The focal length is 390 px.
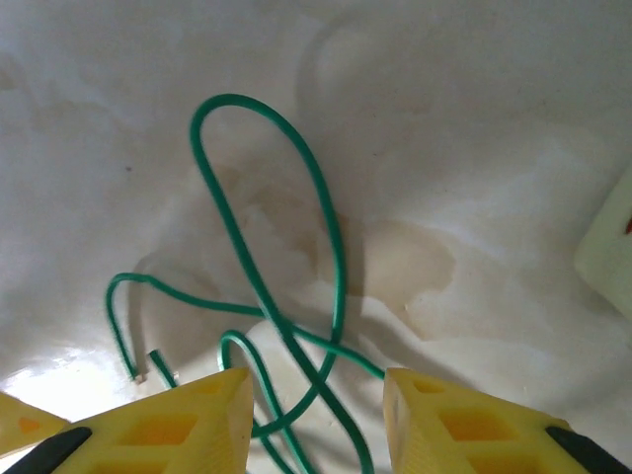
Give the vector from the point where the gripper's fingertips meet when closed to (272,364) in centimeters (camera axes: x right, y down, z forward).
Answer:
(-1.5, 0.4, 3.0)

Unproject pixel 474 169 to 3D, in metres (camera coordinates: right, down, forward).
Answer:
(0.039, -0.018, 0.096)

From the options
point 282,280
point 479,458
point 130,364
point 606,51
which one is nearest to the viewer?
point 479,458

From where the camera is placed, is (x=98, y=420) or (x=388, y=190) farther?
(x=388, y=190)

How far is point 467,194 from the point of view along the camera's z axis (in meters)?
0.098

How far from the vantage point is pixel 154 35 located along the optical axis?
118mm

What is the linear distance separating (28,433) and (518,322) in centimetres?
14.4

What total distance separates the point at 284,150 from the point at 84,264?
0.088 meters

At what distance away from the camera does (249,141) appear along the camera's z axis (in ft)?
0.372

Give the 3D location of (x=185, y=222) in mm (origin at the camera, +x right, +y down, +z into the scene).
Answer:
(-42, -6, 125)

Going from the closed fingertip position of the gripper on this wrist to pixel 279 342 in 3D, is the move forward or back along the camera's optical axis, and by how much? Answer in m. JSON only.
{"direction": "forward", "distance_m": 0.028}

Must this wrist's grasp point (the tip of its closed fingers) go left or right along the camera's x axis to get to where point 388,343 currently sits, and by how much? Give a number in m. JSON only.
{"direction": "right", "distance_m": 0.020}

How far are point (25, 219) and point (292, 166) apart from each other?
0.365ft

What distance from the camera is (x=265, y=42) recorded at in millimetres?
108

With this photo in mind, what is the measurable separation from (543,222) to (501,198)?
0.011 metres

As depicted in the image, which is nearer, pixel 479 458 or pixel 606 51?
pixel 479 458

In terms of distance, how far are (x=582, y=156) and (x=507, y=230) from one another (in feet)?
0.076

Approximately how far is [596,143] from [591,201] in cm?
1.3

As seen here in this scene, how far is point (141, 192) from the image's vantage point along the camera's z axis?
12.8 cm

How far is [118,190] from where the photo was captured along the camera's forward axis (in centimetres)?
13.1

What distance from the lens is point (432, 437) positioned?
6.2cm

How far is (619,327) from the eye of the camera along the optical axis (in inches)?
3.61

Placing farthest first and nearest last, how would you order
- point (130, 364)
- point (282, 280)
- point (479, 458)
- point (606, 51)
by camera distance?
point (130, 364), point (282, 280), point (606, 51), point (479, 458)

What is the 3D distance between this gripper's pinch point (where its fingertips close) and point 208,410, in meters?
0.031

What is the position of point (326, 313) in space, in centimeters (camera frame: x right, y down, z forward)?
(0.3, 2.1, 11.5)

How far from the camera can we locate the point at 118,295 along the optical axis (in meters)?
0.138

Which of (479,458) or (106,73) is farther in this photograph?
(106,73)
